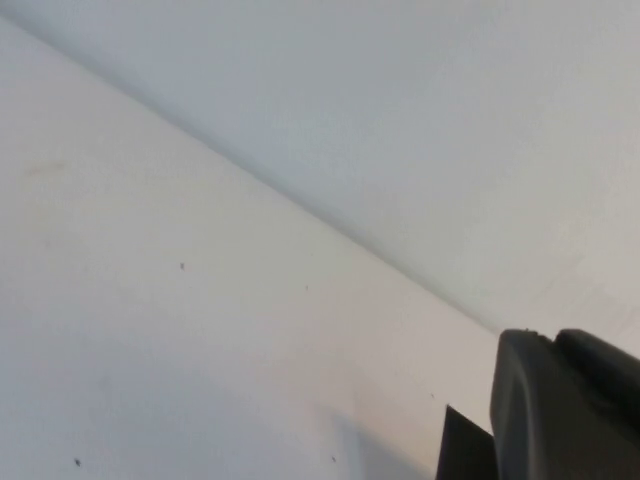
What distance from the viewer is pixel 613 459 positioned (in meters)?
0.066

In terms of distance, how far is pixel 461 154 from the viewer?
2.308ft

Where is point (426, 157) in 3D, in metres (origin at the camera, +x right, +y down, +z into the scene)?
(0.130, -0.107, 0.713)

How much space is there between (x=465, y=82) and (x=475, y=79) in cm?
1.1

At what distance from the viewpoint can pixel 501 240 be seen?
29.46 inches

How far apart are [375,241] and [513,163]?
19.3cm

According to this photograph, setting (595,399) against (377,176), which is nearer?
(595,399)

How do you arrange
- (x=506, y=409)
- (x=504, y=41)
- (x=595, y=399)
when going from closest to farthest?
(x=595, y=399) → (x=506, y=409) → (x=504, y=41)

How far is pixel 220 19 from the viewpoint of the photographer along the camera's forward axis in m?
0.683

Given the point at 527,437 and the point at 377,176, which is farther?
the point at 377,176

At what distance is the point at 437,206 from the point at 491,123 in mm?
119

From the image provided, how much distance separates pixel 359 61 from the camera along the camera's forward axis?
0.674 m

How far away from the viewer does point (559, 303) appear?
0.777m

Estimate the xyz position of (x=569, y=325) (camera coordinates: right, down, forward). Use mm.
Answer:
(327, 100, 786)

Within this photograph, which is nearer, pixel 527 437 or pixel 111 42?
pixel 527 437

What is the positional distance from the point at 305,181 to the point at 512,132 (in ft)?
0.824

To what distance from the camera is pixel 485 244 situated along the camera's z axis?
75.5 centimetres

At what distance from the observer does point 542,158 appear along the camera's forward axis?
0.688m

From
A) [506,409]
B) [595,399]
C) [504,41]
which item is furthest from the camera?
[504,41]

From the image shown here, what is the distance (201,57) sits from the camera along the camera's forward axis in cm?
71.0

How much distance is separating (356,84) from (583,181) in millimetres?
281

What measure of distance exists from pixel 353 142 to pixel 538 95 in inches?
8.24

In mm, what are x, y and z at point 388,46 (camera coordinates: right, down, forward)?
(79, -220, 660)
